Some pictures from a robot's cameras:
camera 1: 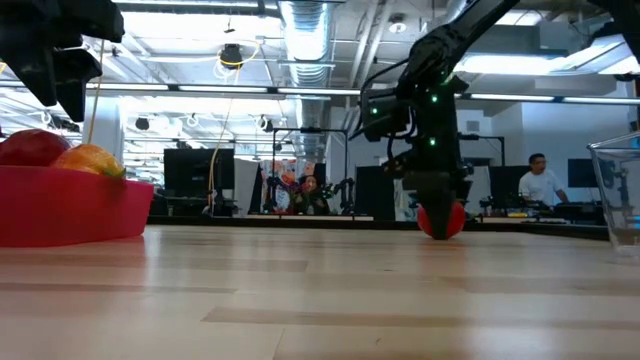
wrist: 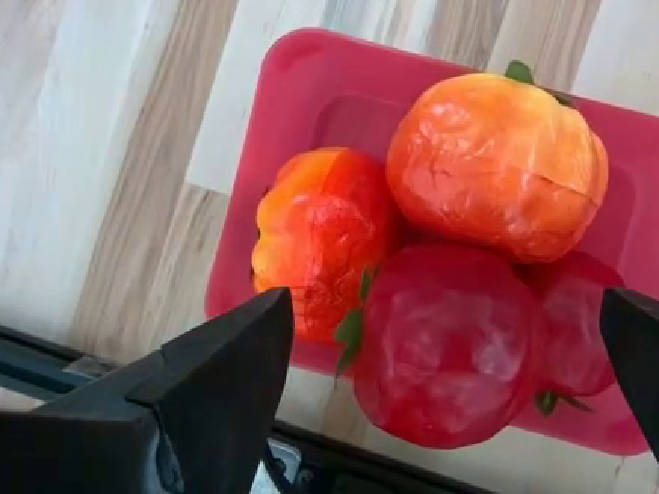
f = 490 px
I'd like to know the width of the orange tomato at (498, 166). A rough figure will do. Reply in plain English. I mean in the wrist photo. My estimate is 3 inches.
